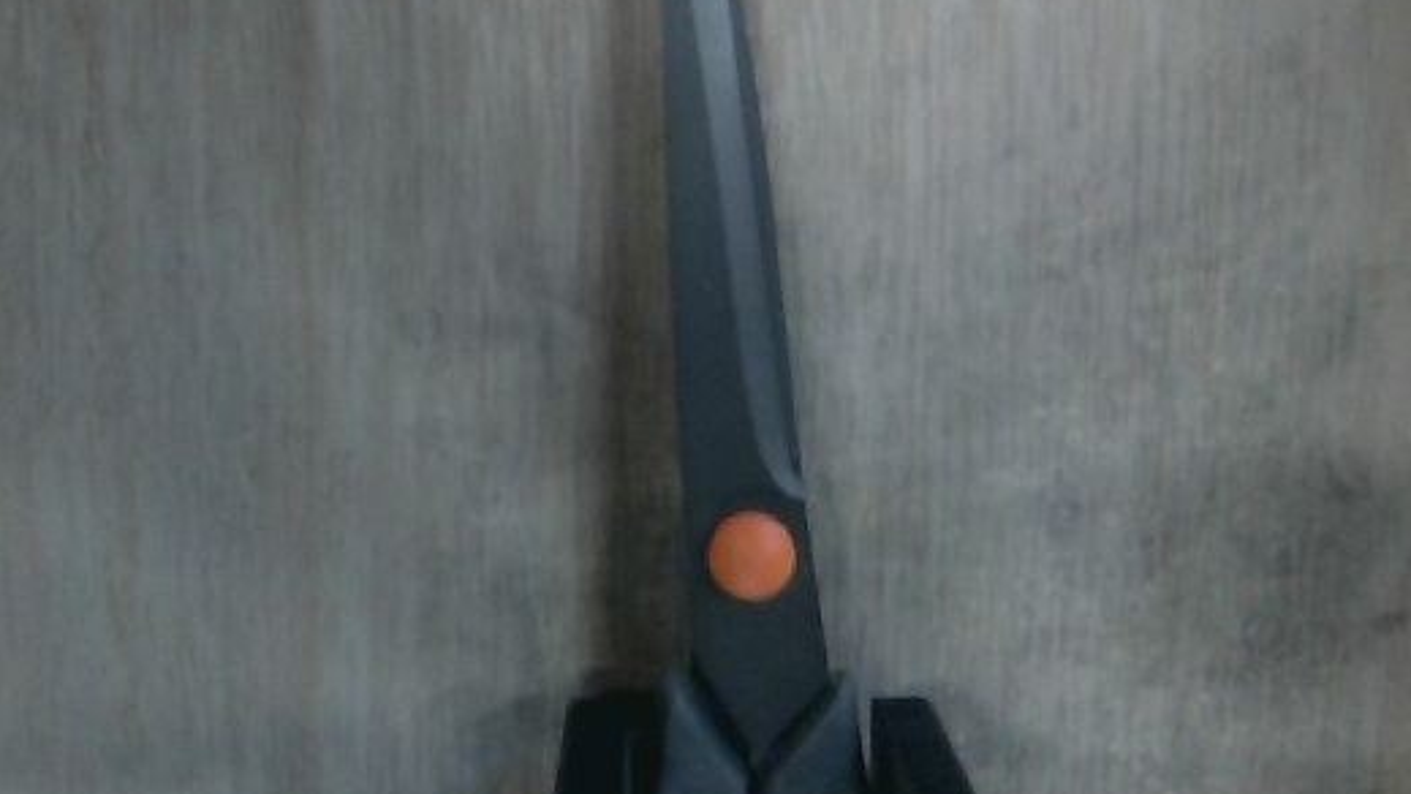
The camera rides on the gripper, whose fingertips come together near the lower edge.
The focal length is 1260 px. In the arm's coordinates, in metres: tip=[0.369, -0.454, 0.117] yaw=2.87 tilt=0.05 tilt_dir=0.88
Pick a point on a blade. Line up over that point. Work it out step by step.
Blade: at (754, 651)
Going straight down, the gripper lands at: (749, 772)
Offset right in the picture ≈ 0.000 m
Offset up in the picture ≈ 0.022 m
Picture right, in the arm's axes = (cos(yaw), sin(yaw)) = (cos(2.87), sin(2.87)) = (-0.963, 0.268)
Picture up, in the arm's axes = (-sin(yaw), cos(yaw)) = (-0.268, -0.963)
Move = offset right · picture right + offset up · picture up = 0.000 · (-0.963, 0.268) + 0.022 · (-0.268, -0.963) = (-0.006, -0.021) m
Goal = tip + move = (0.369, -0.454) + (-0.006, -0.021) = (0.363, -0.475) m
Length of the move = √((-0.006)² + (-0.021)²) = 0.022 m
Lined up already (within 0.02 m)? 0.022 ≥ 0.02, so no
